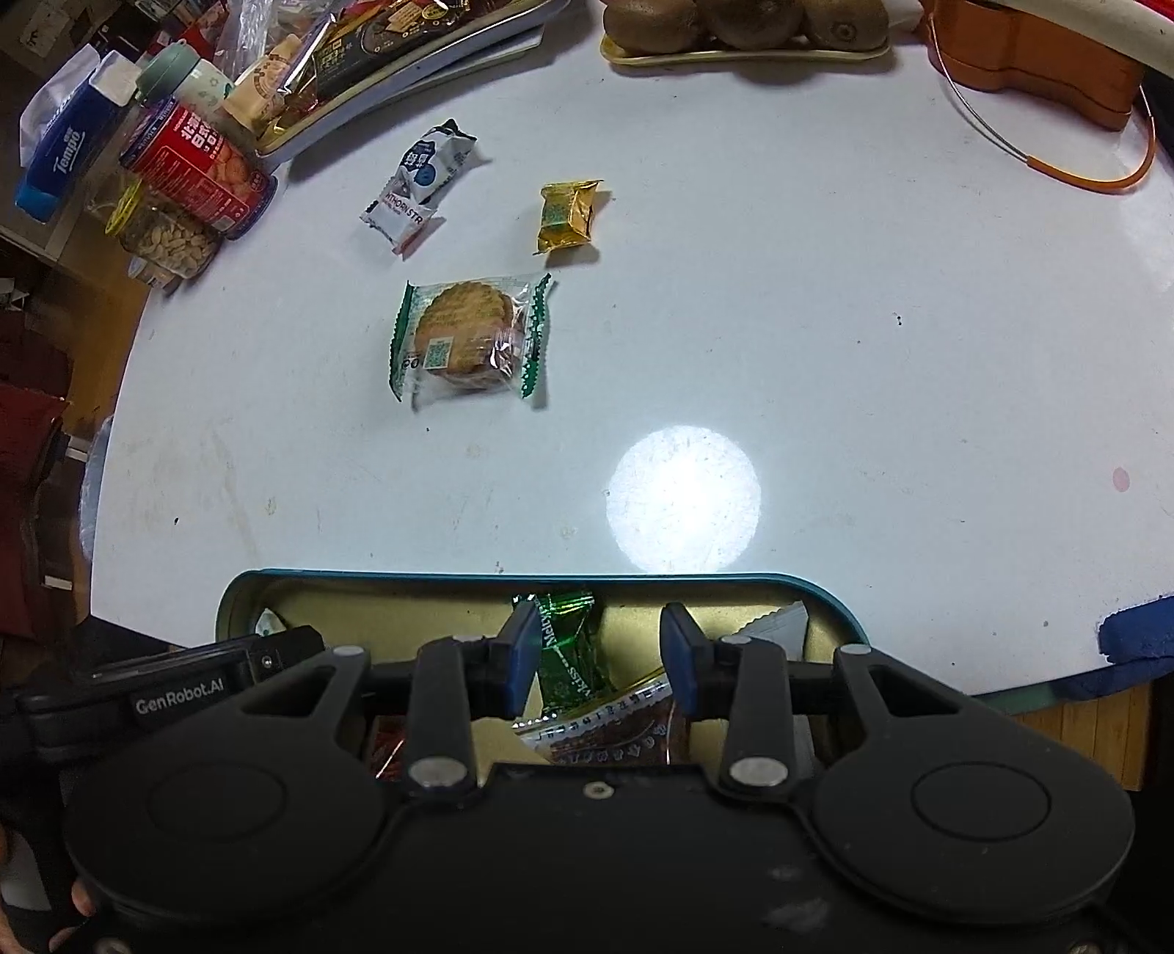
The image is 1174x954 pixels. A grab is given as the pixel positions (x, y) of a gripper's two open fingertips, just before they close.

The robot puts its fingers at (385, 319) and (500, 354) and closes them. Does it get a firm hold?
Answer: No

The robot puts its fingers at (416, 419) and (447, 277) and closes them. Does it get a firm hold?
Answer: Yes

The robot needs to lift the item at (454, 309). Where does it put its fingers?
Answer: [[459, 410], [481, 274]]

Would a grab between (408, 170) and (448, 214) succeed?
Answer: Yes

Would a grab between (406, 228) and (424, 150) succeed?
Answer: No

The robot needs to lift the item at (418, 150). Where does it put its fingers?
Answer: [[376, 193], [460, 180]]

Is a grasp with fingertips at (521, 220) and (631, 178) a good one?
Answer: Yes

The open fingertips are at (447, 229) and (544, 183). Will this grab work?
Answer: No

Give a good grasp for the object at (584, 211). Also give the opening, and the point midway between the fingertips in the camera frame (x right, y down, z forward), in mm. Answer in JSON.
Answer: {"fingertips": [[532, 228], [612, 212]], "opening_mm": 44, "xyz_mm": [-16, -134, 259]}

